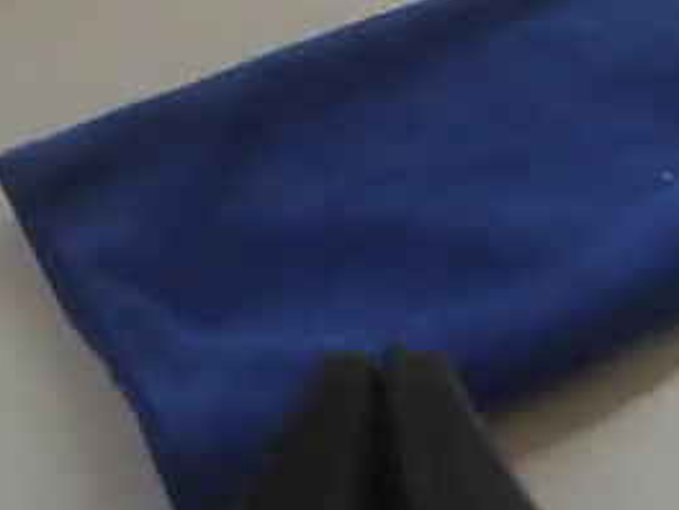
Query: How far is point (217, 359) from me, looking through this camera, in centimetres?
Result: Point (217, 359) sits about 35.7 cm away.
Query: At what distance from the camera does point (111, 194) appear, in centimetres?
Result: Close to 41.1 cm.
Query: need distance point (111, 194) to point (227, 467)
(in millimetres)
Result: About 117 mm, straight-line.
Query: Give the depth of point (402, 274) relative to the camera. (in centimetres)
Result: About 38.7 cm.
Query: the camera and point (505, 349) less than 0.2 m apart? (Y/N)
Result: N
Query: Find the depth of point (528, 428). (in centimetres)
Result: Roughly 36.8 cm.
